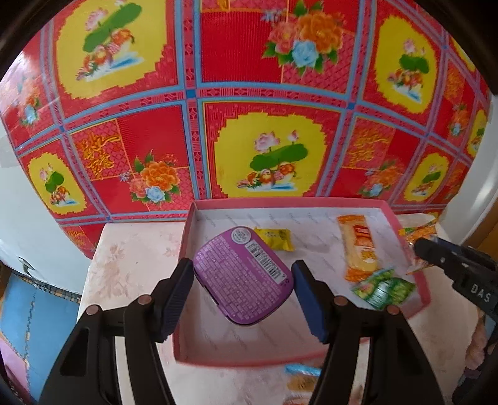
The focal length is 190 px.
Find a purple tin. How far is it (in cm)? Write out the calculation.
Pixel: (242, 274)
Edges: (213, 299), (272, 250)
Span in pixels = √((272 − 213)² + (299 − 250)²) = 77 px
Real span ≈ 4.6 cm
Depth = focal length × real span ÷ span in pixels = 190 × 4.6 ÷ 77 = 11.4 cm
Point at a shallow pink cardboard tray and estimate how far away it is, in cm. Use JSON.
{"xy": [204, 338], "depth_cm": 14.3}
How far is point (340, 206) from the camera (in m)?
0.237
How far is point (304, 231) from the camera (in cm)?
22.9
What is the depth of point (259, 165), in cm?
19.0
